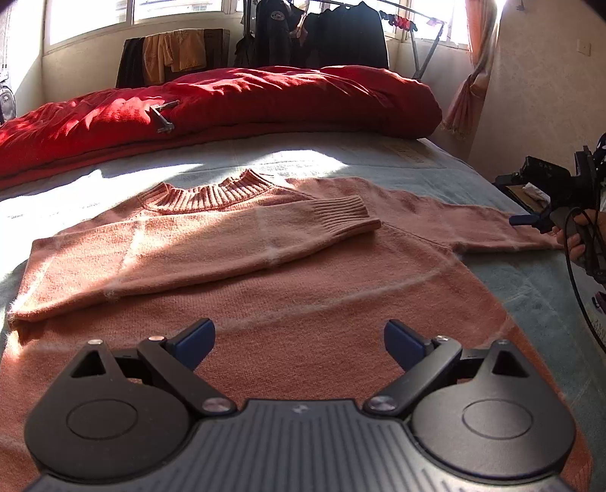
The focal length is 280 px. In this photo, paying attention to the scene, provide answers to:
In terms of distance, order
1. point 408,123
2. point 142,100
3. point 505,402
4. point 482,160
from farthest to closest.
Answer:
point 482,160, point 408,123, point 142,100, point 505,402

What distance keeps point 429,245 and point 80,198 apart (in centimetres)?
52.9

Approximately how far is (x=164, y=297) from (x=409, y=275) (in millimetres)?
221

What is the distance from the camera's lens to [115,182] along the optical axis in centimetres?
40.7

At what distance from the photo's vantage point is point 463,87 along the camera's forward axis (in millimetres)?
1441

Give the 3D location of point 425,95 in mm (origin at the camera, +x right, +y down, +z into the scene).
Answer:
(363, -465, 669)

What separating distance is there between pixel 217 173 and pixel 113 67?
2.059 meters

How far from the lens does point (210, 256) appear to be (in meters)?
0.260

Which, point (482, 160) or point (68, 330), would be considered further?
point (482, 160)

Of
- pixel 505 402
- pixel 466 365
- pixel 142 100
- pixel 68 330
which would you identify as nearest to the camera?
pixel 505 402

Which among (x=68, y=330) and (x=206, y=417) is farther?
(x=68, y=330)

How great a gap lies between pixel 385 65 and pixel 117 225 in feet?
5.436

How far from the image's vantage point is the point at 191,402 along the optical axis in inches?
2.41

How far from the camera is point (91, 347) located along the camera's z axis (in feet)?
0.252

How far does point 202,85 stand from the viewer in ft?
1.952

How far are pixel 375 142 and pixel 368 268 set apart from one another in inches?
19.71

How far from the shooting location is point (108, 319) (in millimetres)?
189

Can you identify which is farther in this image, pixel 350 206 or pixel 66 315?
pixel 350 206

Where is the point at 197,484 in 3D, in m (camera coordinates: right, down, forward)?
(-0.018, 0.041, 0.035)

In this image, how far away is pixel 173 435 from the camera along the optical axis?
47 mm

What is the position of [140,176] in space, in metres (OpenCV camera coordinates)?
(-0.276, -0.136, 0.419)

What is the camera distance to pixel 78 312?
18.7cm

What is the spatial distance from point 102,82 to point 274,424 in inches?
96.32
